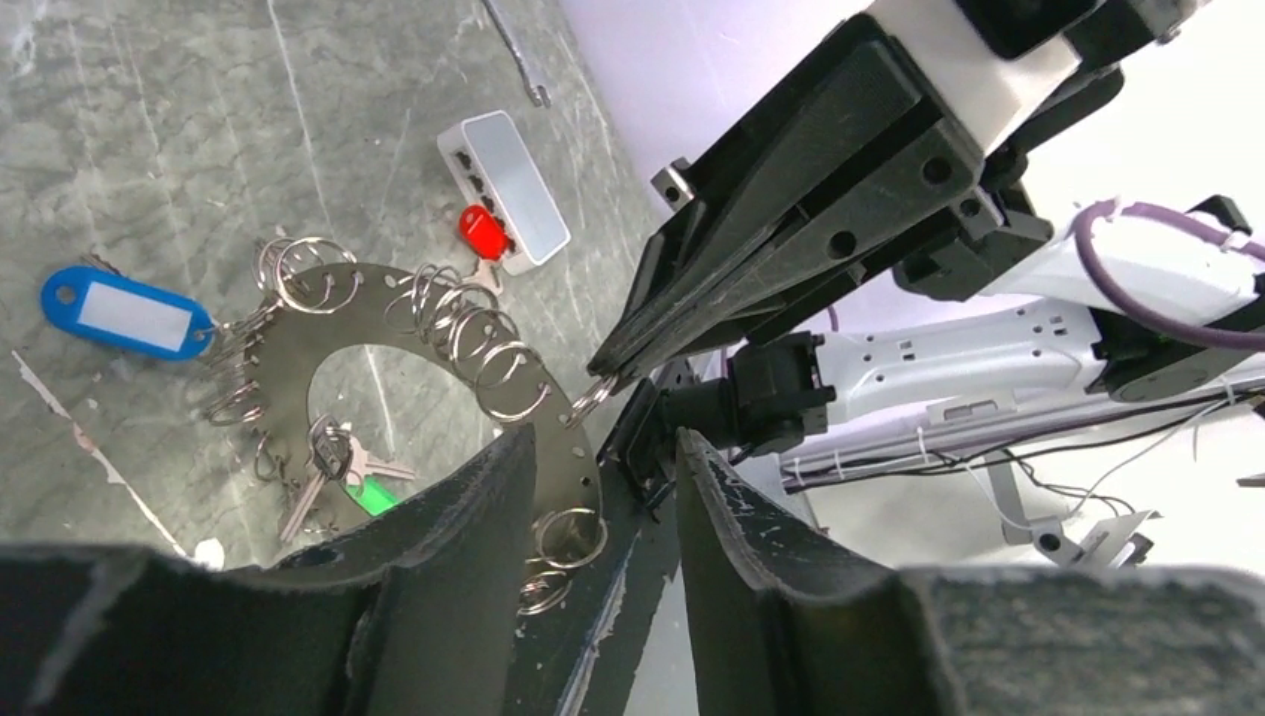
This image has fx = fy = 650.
If the robot visits the red key at (481, 230) first and then the blue tag at (103, 306), which way does it travel between them, right or left?
Answer:
left
If a portrait-mode effect kept the foreground crisp and blurred the background, which of the blue tag at (103, 306) or the red key at (481, 230) would end up sharper?
Answer:
the blue tag
Putting the red key at (481, 230) into the spot the blue tag at (103, 306) currently occupies means moving it which way in the image, left or right?
Answer:
left
